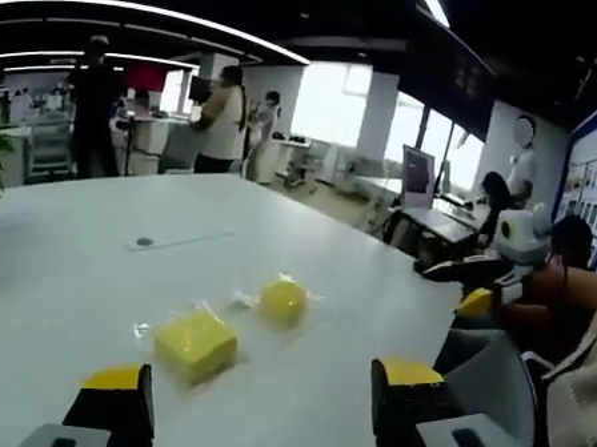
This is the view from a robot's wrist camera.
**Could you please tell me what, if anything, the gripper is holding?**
The gripper does not appear to be holding anything.

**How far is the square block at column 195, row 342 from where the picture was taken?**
30.8cm

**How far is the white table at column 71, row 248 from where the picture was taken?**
45.5cm

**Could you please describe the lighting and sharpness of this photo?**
The image is somewhat soft and blurry, with bright, washed-out windows contrasting with a dark ceiling.

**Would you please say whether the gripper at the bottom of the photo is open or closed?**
The gripper is open, with its two yellow-tipped fingers spread wide apart.

